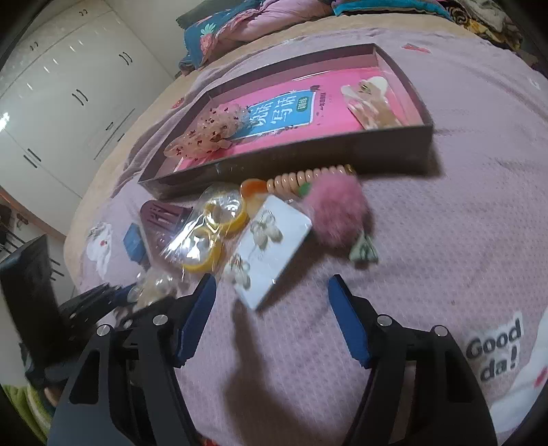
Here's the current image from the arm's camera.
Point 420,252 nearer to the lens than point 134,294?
yes

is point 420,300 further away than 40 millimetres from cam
yes

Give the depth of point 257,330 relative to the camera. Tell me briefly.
116 millimetres, roughly.

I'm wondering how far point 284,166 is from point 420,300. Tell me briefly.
Approximately 122 millimetres.

